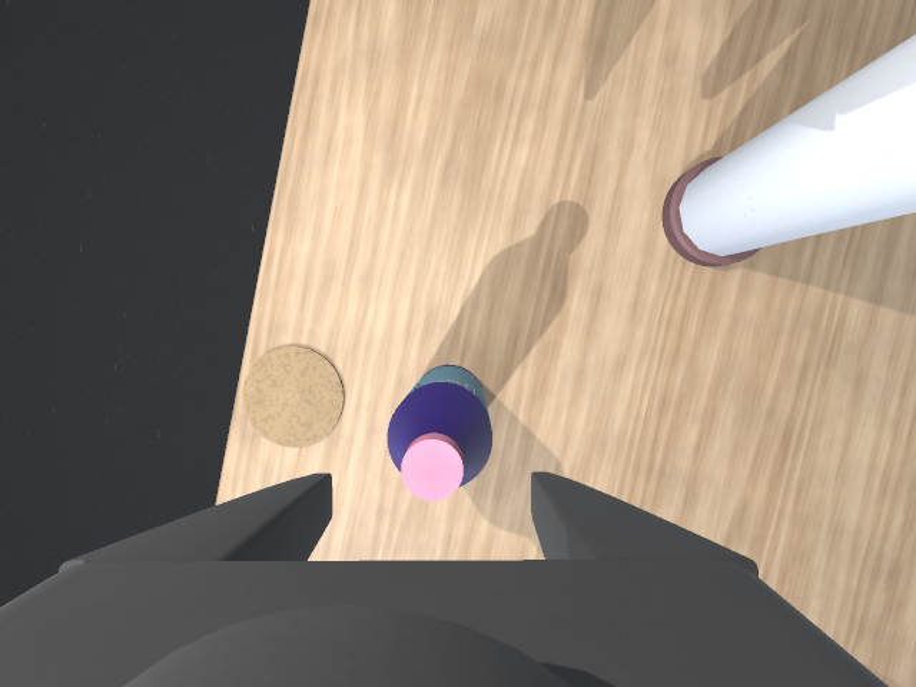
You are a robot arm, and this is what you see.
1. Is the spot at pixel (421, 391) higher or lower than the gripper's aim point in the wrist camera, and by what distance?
up 0.015 m
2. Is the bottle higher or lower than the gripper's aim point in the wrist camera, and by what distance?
up 0.004 m
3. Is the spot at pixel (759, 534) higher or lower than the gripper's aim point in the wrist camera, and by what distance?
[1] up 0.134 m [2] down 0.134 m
[2]
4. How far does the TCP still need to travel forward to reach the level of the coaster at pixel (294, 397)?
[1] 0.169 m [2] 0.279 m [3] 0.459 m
[2]
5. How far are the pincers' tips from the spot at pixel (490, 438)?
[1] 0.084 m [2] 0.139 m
[2]
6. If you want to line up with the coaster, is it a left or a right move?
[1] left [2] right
[1]
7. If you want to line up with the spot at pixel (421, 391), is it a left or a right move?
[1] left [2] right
[1]
